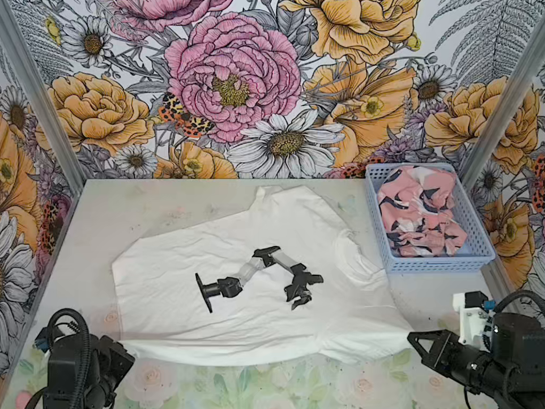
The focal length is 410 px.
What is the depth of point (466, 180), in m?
1.258
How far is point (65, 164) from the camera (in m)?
1.188
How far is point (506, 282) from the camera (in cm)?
107.3
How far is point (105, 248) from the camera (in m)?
1.067
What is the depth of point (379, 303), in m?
0.926
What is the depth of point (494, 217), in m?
1.146
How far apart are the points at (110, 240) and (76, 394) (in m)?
0.656
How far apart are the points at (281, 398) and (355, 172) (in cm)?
71.7
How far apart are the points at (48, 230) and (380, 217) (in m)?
0.889
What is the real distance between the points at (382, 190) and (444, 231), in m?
0.198
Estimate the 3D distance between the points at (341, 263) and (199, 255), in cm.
37.2
